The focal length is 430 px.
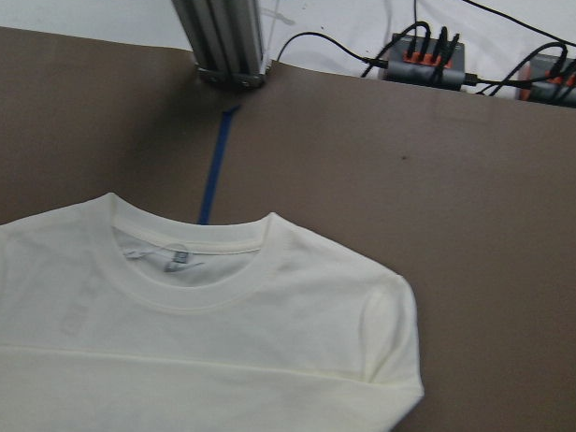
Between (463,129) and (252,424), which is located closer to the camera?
(252,424)

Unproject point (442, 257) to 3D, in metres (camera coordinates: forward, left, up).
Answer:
(0.414, -0.149, -0.040)

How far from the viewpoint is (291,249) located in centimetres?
41.7

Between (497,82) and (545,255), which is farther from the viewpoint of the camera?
(497,82)

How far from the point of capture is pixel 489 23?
0.563 meters

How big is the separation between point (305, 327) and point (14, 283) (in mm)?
284

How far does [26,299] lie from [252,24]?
13.04 inches

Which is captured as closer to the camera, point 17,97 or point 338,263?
point 338,263

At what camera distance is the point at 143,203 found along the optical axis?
1.419 feet

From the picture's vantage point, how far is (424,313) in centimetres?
40.6

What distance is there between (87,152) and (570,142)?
488mm

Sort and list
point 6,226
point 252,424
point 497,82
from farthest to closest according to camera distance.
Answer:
1. point 497,82
2. point 6,226
3. point 252,424

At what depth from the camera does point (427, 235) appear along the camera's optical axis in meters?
0.418

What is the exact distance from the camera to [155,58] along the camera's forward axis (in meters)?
0.458

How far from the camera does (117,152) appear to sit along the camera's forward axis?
1.451 feet

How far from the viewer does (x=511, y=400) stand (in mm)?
390

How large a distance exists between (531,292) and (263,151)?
29.2cm

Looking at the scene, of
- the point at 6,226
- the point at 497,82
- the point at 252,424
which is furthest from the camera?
the point at 497,82

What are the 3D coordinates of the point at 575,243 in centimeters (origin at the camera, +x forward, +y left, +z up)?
(41.2, -27.7, -2.7)

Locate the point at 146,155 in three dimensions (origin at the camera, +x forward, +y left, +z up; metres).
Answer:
(0.441, 0.144, 0.061)

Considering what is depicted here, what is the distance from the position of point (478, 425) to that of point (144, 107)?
0.445 metres

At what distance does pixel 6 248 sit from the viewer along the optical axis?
42.6cm

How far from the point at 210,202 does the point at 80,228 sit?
130 millimetres
